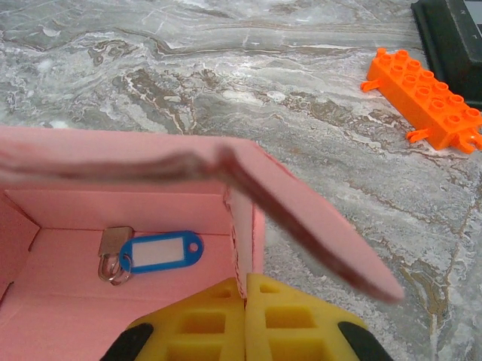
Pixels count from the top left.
**With y measured downward from the top of the image, whose center has the higher y number, the blue key tag located at (176, 250) or the orange toy brick located at (444, 120)?
a. the blue key tag b. the orange toy brick**
a.

**Fill the blank with right or left so the sentence is incorrect for the camera view: 'The gripper is not to the ___ of the orange toy brick located at (444, 120).'
a. left b. right**
a.

**As a shutter curtain closes across the frame starting from the left, which is hidden last, the orange toy brick located at (444, 120) or the blue key tag located at (176, 250)?
a. the orange toy brick b. the blue key tag**
a.

**When adding a border on one side to centre the paper box located at (77, 195), which side gets the border, right or left?
a. right b. left**
b.

